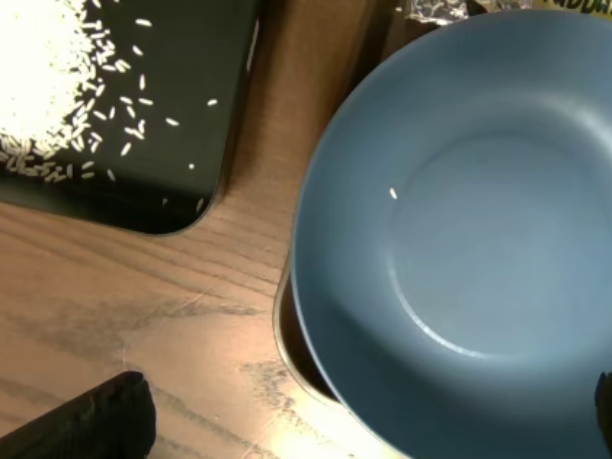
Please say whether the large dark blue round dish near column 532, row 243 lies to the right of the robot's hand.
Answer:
Yes
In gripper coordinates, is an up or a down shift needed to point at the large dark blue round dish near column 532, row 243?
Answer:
Down
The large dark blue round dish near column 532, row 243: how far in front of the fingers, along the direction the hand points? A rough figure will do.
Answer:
14 centimeters
